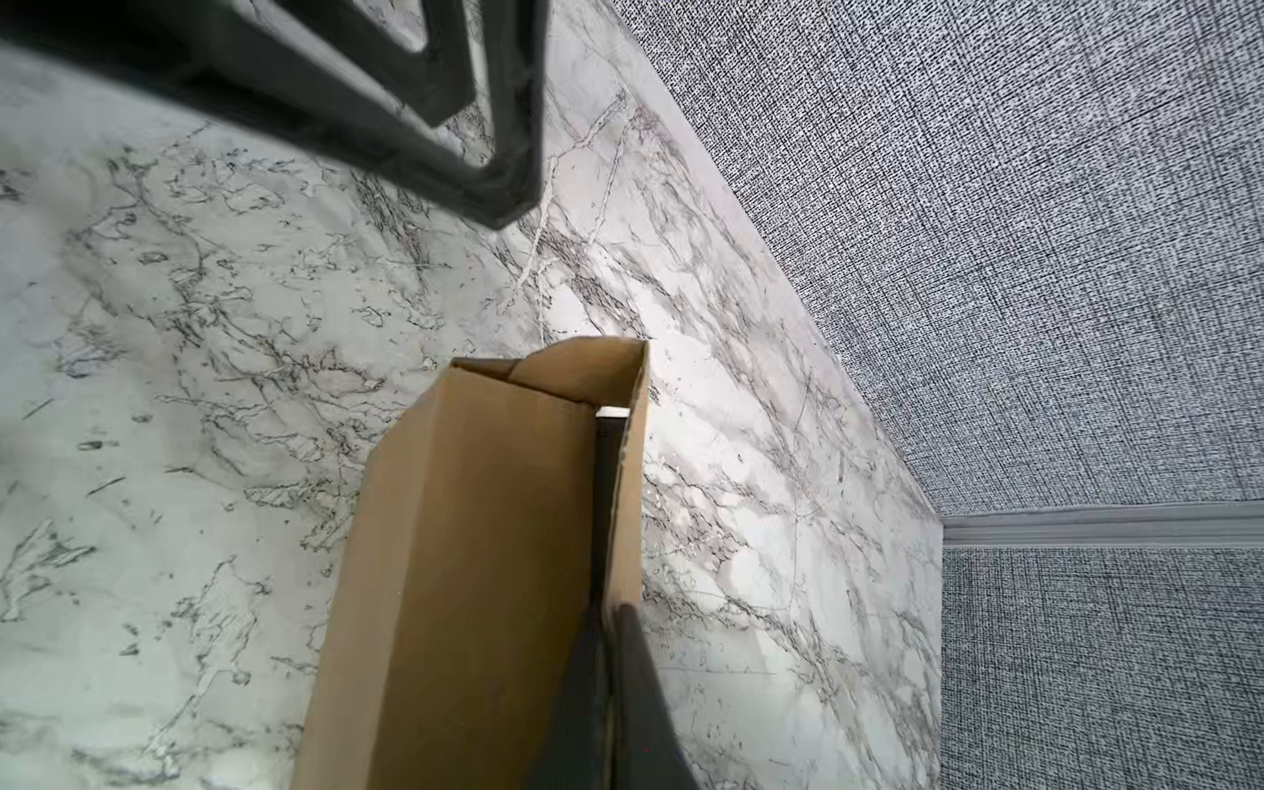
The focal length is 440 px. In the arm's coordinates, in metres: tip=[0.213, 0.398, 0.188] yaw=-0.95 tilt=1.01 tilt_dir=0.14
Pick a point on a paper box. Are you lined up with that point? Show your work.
Paper box: pixel (479, 547)
Where the gripper would land, going straight down: (546, 619)
Offset right in the picture: about -0.019 m
Offset up in the picture: about 0.016 m
Picture right, in the arm's axes = (cos(yaw), sin(yaw)) = (cos(-0.95), sin(-0.95)) = (0.582, -0.813)
Picture up, in the arm's axes = (-sin(yaw), cos(yaw)) = (0.813, 0.582)
Move = offset right * picture right + offset up * picture up = -0.019 * (0.582, -0.813) + 0.016 * (0.813, 0.582) = (0.002, 0.025) m
Target = tip + move = (0.213, 0.398) + (0.002, 0.025) = (0.215, 0.423) m
Distance to move = sqrt(0.002^2 + 0.025^2) = 0.025 m
Lined up (within 0.02 m)? 0.025 >= 0.02, so no
